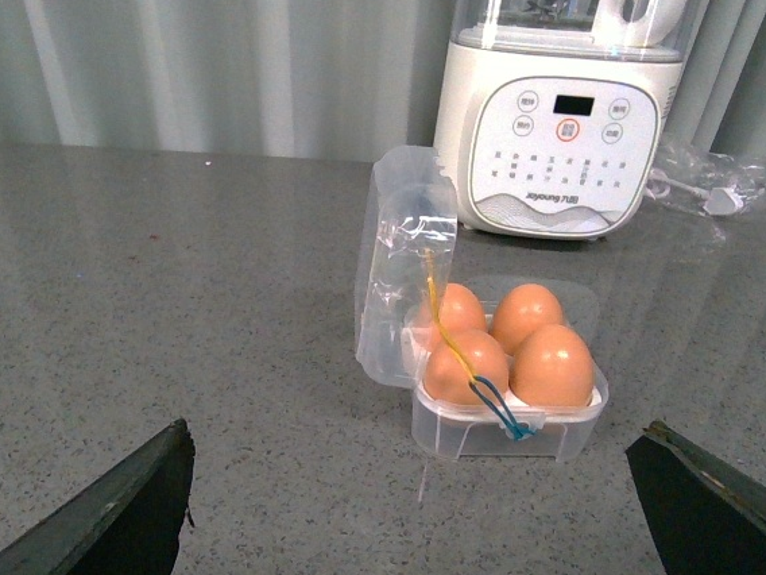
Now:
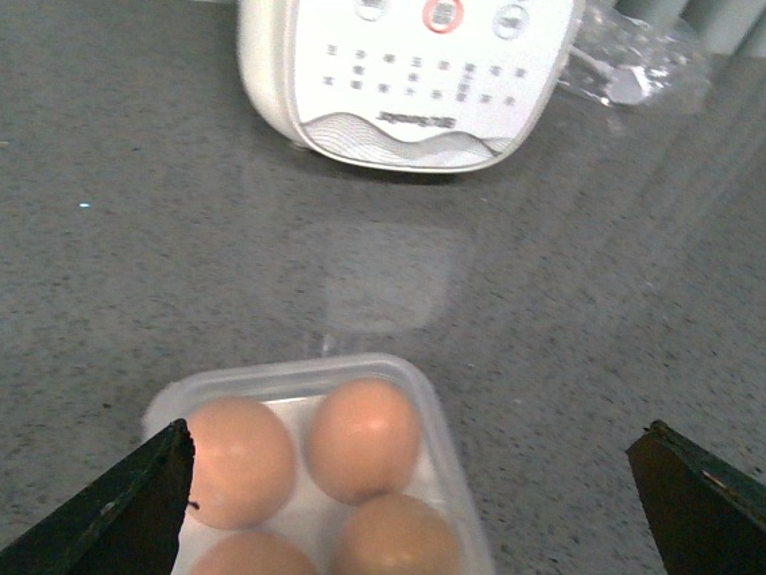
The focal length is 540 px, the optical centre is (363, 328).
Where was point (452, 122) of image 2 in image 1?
[576, 199]
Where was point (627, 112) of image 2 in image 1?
[725, 221]
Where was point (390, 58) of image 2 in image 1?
[534, 158]
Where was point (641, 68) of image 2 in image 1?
[731, 188]
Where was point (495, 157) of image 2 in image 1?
[610, 225]
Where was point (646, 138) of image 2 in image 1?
[742, 234]
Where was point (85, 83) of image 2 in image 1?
[328, 197]
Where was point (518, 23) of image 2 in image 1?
[618, 133]
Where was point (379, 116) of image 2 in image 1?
[527, 196]
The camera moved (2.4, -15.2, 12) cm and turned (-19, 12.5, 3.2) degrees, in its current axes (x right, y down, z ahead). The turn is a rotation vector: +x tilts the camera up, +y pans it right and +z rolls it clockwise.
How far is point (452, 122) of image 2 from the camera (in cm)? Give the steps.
Same point in image 1: (576, 199)
Lens distortion: small
Corrected for the turn = (576, 199) rotated by (19, -12.5, -3.2) degrees = (456, -10)
Shift in y = -10 - 122 = -132 px
Pixels from centre = -10 - 328 = -338 px
Depth = (focal length · move down - pixels from centre · move ahead) / shift = (540 · (-15.2) - (-338) · 12) / (-132) = (-8208 - (-4056)) / (-132) = -4152 / (-132) = 31.5 cm
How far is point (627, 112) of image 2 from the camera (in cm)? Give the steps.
Same point in image 1: (725, 221)
Lens distortion: small
Corrected for the turn = (725, 221) rotated by (19, -12.5, -3.2) degrees = (596, 21)
Shift in y = 21 - 112 = -91 px
Pixels from centre = 21 - 328 = -307 px
Depth = (focal length · move down - pixels from centre · move ahead) / shift = (540 · (-15.2) - (-307) · 12) / (-91) = (-8208 - (-3684)) / (-91) = -4524 / (-91) = 49.7 cm
